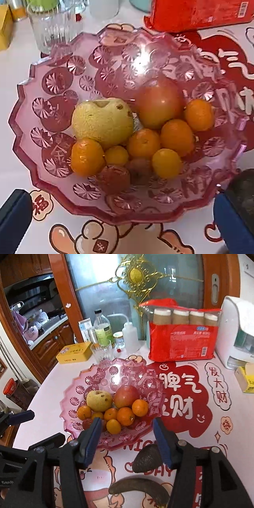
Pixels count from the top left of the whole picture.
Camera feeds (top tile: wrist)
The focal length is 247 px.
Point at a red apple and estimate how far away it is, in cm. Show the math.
Pixel: (159, 103)
Edges: (138, 115), (179, 91)
Span in pixels = √((179 - 138)² + (115 - 91)²) = 48 px
Real span ≈ 5.8 cm
Depth = focal length × real span / span in pixels = 247 × 5.8 / 48 = 29.8 cm
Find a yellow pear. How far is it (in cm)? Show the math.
Pixel: (102, 121)
Edges: (71, 124), (134, 122)
Span in pixels = √((134 - 71)² + (124 - 122)²) = 63 px
Real span ≈ 7.3 cm
Depth = focal length × real span / span in pixels = 247 × 7.3 / 63 = 28.6 cm
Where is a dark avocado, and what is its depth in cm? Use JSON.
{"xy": [252, 189], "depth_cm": 24.1}
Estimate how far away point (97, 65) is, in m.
0.35
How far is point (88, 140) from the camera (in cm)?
26.1
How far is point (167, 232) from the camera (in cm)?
26.3
